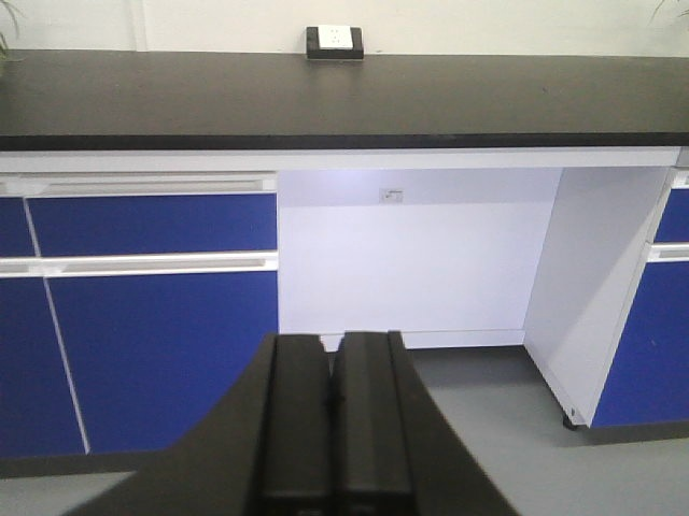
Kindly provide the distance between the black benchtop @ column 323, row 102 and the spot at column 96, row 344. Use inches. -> 23.5
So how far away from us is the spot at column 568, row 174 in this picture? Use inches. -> 48.2
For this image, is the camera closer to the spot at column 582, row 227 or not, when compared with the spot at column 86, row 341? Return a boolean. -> False
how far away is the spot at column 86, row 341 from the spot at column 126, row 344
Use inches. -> 2.7
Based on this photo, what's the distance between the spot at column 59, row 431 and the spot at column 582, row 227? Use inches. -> 45.9
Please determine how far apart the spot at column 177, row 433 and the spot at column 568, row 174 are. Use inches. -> 40.4
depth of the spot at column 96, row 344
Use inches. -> 37.9
